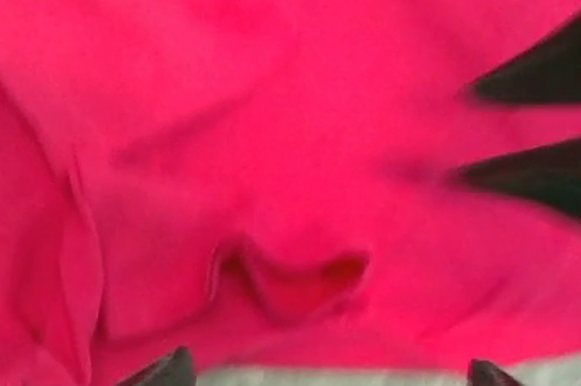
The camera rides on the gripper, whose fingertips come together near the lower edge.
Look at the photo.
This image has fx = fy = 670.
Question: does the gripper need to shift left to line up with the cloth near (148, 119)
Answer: Yes

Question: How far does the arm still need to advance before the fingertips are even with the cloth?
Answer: 162 mm

